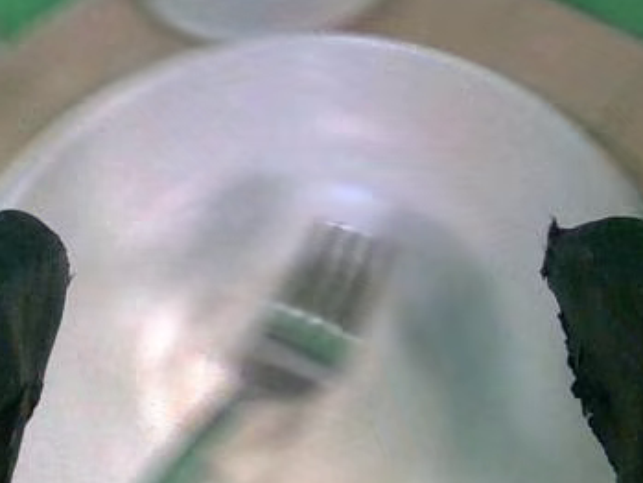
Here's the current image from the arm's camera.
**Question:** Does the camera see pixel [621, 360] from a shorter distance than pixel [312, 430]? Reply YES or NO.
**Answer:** YES

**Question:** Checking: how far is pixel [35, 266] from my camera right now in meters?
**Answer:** about 0.088 m

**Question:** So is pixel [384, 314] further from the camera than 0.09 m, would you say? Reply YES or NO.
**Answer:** YES

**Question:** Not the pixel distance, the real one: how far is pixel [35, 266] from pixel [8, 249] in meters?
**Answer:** about 0.006 m

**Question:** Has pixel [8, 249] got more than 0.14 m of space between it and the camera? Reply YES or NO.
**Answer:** NO

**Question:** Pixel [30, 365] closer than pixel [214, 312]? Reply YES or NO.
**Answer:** YES

